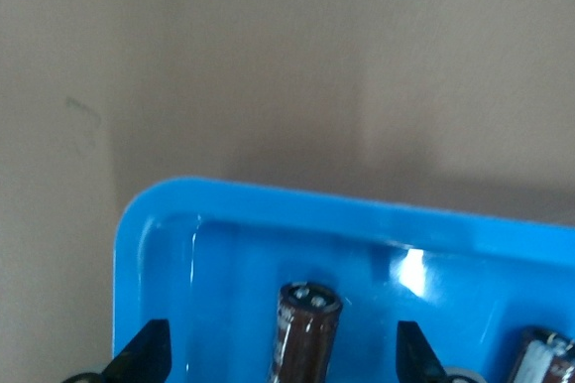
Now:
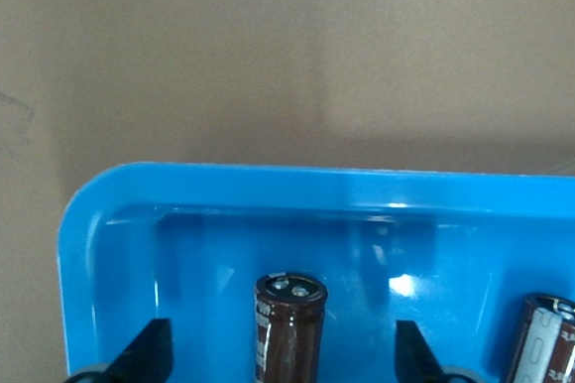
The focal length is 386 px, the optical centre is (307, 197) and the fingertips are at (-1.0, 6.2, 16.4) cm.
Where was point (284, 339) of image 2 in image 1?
[301, 342]
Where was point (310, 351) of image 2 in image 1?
[322, 355]
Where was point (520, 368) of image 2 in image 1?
out of view
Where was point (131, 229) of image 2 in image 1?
[177, 232]
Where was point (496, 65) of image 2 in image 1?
[517, 116]
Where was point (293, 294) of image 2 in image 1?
[312, 303]
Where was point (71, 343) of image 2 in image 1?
[118, 324]
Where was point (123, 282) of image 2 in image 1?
[166, 278]
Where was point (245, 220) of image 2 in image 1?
[276, 232]
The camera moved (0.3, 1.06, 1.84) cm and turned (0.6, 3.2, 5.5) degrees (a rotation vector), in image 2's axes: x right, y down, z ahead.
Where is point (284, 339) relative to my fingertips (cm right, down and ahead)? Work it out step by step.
Match in image 1: (301, 342)
Lens distortion: small
With the camera's turn undone = (301, 342) rotated by (-0.6, -3.2, -5.5) degrees = (294, 348)
Parallax in x = 294 - 284 = 10 px
Pixels from centre = 294 - 307 = -13 px
Depth = (focal length * move right - pixels from centre * move ahead) / parallax = (386 * 0.3 - (-13) * 1.84) / 10 = (115.8 - (-23.92)) / 10 = 139.72 / 10 = 14.0 cm
Right of the camera = (x - centre x) * depth / focal length = (284 - 307) * 14.0 / 386 = -0.8 cm
Down from the camera = (y - centre y) * depth / focal length = (339 - 197) * 14.0 / 386 = 5.2 cm
From the fingertips = (right, down, depth) - fingertips = (-0.8, 5.2, 14.0) - (-1.0, 6.2, 16.4) = (0.2, -1.0, -2.4) cm
Between the fingers? maybe
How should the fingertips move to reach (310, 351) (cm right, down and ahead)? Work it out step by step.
Match in image 1: (322, 355)
Lens distortion: small
With the camera's turn undone = (322, 355) rotated by (-0.6, -3.2, -5.5) degrees = (316, 358)
Parallax in y = 358 - 351 = 7 px, too small to triangulate
Depth by eye ≈ 14.5 cm
Right of the camera = (x - centre x) * depth / focal length = (310 - 307) * 14.5 / 386 = 0.1 cm
Down from the camera = (y - centre y) * depth / focal length = (351 - 197) * 14.5 / 386 = 5.8 cm
From the fingertips = (right, down, depth) - fingertips = (0.1, 5.8, 14.5) - (-1.0, 6.2, 16.4) = (1.1, -0.4, -1.9) cm
Between the fingers? yes
